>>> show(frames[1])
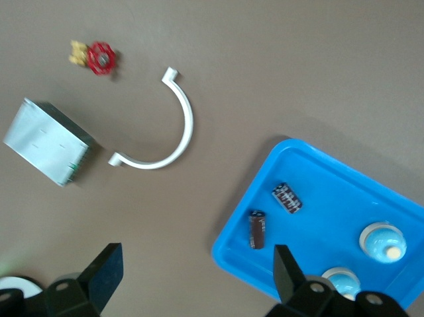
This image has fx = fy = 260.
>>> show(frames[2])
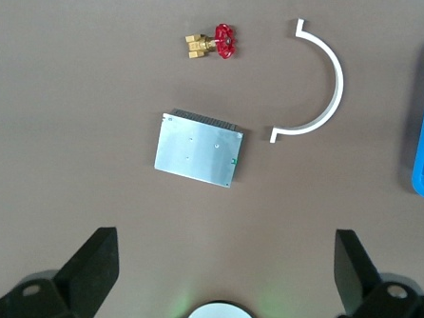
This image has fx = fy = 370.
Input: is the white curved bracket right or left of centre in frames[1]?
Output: left
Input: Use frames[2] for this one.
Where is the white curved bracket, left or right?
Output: right
